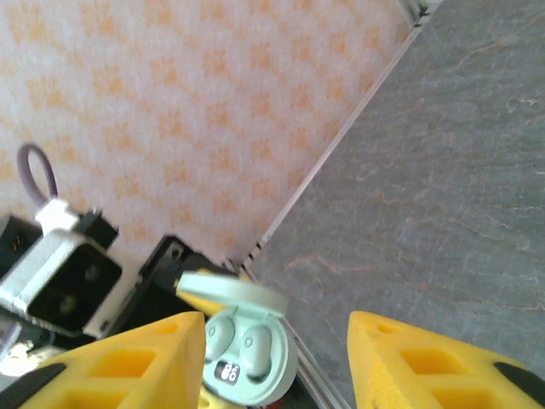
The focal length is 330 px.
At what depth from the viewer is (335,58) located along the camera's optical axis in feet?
2.399

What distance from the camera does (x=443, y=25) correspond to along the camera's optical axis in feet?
2.157

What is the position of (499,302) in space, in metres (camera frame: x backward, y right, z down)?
(-0.377, 0.256, 0.115)

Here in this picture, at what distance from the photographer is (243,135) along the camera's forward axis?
0.700m

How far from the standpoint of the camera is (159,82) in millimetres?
590

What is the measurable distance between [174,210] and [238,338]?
22.28 inches

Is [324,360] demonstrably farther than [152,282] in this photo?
Yes

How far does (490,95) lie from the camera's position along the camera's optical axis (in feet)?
1.671

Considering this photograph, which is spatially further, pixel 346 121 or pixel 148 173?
pixel 346 121

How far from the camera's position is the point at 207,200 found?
0.719 m

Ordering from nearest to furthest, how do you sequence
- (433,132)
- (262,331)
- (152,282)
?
1. (262,331)
2. (152,282)
3. (433,132)

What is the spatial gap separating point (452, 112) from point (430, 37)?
225mm

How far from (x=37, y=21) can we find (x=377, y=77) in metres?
0.672

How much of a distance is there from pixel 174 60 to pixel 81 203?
1.010ft

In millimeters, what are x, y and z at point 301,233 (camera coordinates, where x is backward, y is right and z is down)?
(-656, 51, 62)

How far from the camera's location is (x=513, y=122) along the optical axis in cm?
46.6

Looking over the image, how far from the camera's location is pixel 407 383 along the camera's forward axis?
58mm

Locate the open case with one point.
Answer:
[277, 366]
